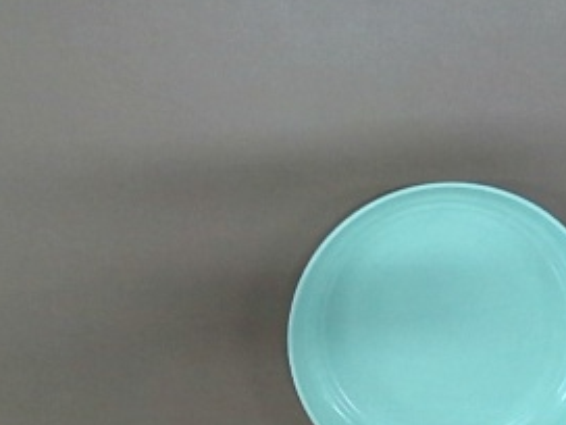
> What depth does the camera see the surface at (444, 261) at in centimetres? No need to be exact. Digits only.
51
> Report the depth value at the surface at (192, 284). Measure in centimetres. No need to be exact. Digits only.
53
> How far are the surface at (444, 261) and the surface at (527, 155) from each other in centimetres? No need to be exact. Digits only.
8
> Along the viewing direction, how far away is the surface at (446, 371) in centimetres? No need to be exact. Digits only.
52
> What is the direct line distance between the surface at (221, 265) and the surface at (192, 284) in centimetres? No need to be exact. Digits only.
2
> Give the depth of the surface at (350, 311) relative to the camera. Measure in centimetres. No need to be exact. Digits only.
52
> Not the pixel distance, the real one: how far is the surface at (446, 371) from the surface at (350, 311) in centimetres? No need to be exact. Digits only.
7
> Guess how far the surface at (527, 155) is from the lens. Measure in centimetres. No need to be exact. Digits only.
49
